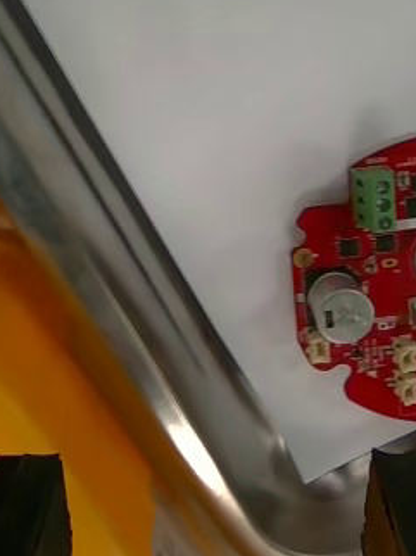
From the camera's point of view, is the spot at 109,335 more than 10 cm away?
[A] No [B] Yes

[B]

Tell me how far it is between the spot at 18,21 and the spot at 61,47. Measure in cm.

1.3 cm.

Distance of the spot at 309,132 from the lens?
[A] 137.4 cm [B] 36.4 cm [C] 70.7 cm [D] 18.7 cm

[D]

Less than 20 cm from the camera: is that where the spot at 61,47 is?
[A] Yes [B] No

[A]

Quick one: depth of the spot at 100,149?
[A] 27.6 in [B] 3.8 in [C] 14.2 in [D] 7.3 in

[D]

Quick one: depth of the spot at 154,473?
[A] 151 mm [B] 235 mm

[B]

